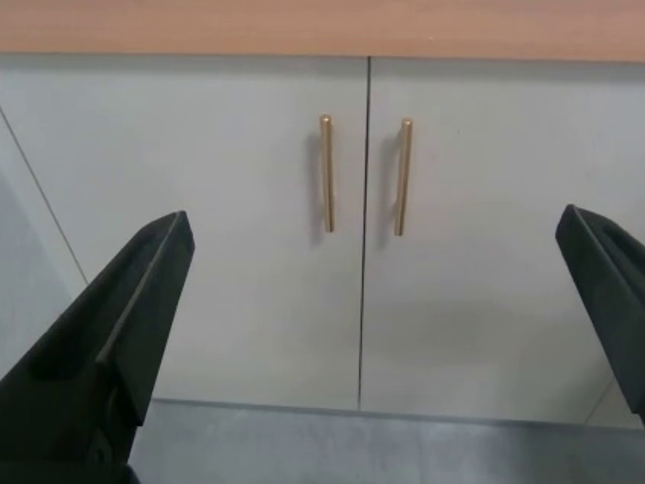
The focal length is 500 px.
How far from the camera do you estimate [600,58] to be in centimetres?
41.3

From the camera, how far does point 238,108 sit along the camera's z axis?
0.492 meters

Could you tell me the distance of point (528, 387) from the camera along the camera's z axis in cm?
76.3

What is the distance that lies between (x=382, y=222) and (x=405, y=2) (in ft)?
0.796

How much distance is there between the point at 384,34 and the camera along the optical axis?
0.435 metres

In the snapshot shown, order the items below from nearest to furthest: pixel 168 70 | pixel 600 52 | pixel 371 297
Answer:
pixel 600 52
pixel 168 70
pixel 371 297

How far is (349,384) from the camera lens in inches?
31.76

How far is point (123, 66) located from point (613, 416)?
88.2cm

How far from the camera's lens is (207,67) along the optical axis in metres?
0.466

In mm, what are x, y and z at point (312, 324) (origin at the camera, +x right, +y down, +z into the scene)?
(-17, 122, 709)

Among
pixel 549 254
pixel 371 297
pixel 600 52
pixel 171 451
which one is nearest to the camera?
pixel 600 52

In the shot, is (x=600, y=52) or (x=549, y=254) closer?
(x=600, y=52)

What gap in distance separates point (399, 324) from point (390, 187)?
238 millimetres

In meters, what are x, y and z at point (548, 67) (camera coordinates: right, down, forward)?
(0.201, -0.156, 0.430)

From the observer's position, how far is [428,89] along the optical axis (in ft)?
1.500

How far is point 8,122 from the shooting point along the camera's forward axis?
1.745ft

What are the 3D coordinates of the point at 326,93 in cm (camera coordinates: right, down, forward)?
(0.2, -14.1, 47.1)

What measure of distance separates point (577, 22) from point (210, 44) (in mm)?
359

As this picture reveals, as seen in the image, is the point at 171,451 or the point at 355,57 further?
the point at 171,451

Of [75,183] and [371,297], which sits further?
[371,297]

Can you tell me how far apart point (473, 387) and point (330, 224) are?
0.422 m

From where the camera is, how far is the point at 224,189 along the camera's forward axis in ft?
1.840

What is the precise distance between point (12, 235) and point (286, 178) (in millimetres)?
353
